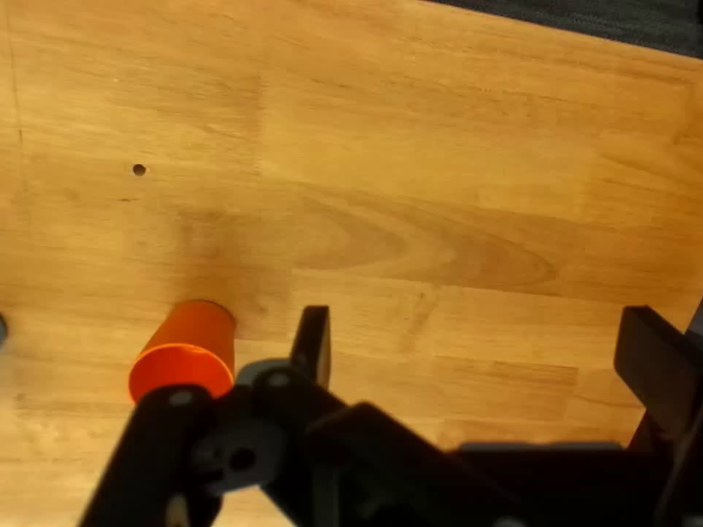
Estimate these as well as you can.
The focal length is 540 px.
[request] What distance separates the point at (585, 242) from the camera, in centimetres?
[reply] 47.1 cm.
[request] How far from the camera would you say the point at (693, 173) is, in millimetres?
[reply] 450 mm.
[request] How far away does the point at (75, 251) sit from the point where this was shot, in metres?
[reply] 0.443 m.
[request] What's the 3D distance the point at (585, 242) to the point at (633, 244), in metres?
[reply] 0.046 m.
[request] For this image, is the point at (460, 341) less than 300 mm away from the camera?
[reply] No.
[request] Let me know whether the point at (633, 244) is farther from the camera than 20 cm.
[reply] Yes.
